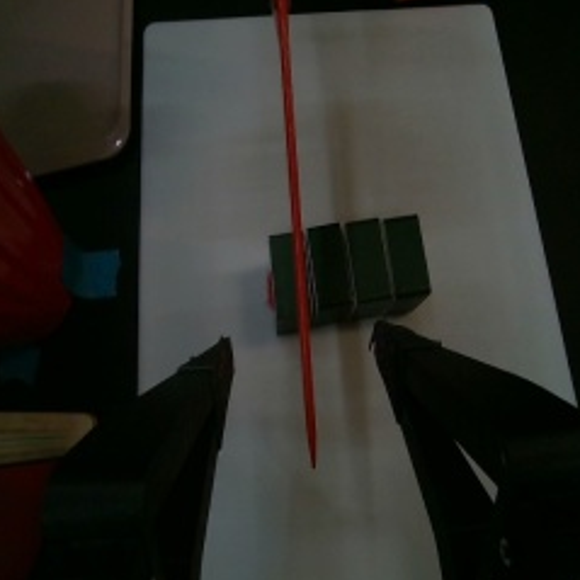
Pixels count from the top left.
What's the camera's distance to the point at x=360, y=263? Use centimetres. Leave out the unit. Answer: 21.7
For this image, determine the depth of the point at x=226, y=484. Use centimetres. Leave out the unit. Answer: 23.0
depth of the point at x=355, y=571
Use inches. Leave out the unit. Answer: 8.6
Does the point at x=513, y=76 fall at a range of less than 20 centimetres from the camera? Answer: nope
